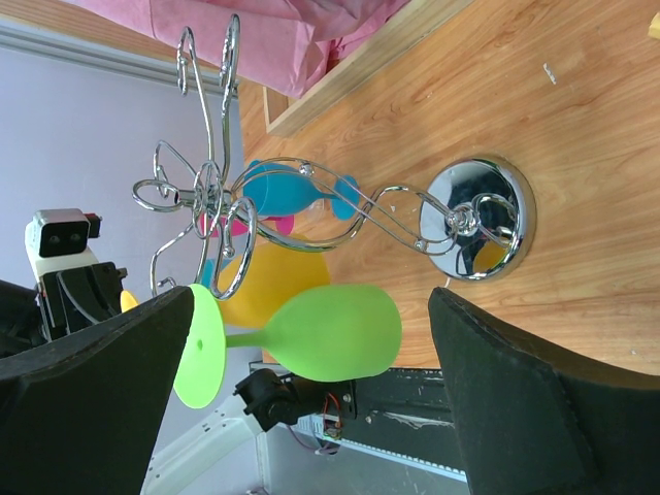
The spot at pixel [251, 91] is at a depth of 98.4 cm.
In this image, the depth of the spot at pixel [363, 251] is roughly 63.7 cm.
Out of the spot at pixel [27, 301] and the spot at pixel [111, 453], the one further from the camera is the spot at pixel [27, 301].
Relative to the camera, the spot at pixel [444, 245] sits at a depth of 48.2 cm.
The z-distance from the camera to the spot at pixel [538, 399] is 7.5 cm.
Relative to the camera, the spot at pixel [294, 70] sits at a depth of 48.6 cm.
